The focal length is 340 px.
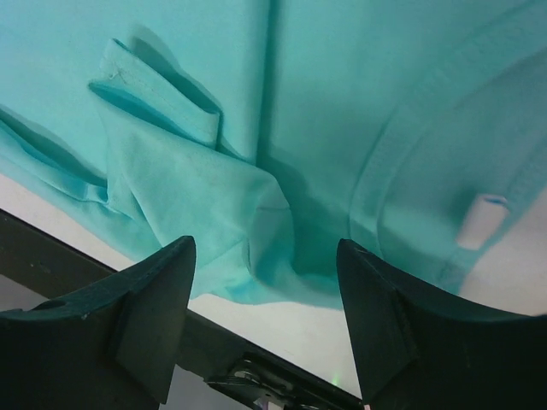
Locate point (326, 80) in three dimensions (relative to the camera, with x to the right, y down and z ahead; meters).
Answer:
(0.023, -0.051, 0.140)

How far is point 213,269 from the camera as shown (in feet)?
0.693

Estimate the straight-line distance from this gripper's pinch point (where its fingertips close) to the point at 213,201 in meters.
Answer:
0.044

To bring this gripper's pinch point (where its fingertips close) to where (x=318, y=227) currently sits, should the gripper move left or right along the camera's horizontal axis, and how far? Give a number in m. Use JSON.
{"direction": "right", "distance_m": 0.029}

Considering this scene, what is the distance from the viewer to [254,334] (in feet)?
0.964

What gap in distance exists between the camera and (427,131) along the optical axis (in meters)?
0.140

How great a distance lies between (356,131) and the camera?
0.492 feet

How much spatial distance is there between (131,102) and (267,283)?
0.117 meters

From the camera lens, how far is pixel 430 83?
0.421ft

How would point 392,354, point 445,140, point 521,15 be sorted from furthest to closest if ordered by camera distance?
point 445,140, point 521,15, point 392,354

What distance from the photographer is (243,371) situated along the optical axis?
0.321 m

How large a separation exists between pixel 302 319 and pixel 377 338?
0.169 metres

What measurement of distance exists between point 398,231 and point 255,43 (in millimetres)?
116

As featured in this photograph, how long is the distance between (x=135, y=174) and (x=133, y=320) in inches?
4.45

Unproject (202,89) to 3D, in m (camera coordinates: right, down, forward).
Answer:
(-0.033, -0.055, 0.161)

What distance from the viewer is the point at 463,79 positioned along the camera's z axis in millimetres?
124

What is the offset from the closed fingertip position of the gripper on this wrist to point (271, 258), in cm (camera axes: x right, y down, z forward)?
(0.3, 1.0, 2.7)

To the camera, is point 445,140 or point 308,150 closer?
point 445,140

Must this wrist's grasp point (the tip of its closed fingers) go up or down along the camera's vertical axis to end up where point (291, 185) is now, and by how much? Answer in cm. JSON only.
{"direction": "up", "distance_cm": 2.8}

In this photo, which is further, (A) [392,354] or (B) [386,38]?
(B) [386,38]

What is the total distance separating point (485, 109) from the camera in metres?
0.128

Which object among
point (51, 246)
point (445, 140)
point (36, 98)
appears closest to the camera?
point (445, 140)

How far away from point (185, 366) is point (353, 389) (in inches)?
7.81

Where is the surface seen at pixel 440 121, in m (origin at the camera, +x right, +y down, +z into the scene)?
(0.069, -0.033, 0.136)

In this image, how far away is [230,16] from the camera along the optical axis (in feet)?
0.445

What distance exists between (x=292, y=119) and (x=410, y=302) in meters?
0.102

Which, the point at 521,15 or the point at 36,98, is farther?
the point at 36,98
